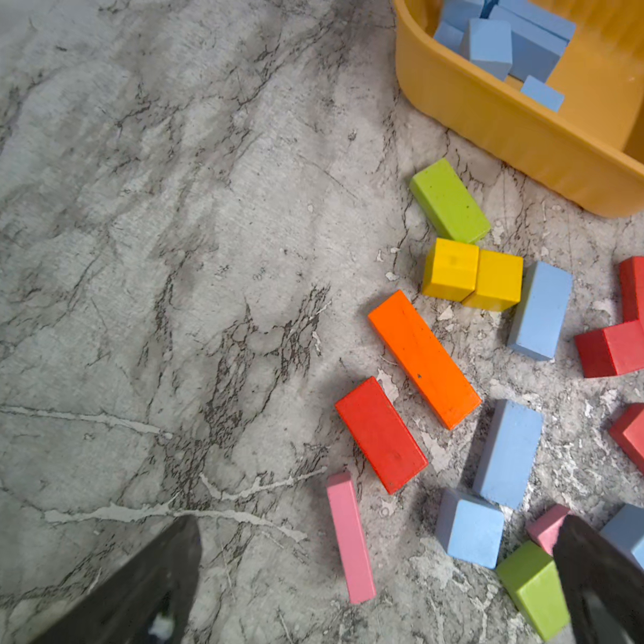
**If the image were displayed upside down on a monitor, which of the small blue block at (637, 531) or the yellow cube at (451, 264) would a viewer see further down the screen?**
The yellow cube.

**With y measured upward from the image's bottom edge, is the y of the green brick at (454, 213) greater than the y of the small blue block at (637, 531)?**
Yes.

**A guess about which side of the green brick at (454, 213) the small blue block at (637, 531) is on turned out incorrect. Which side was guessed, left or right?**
Left.

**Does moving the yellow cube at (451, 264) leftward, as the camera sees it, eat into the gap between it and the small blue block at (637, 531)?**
No.

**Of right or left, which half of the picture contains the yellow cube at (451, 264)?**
Right.

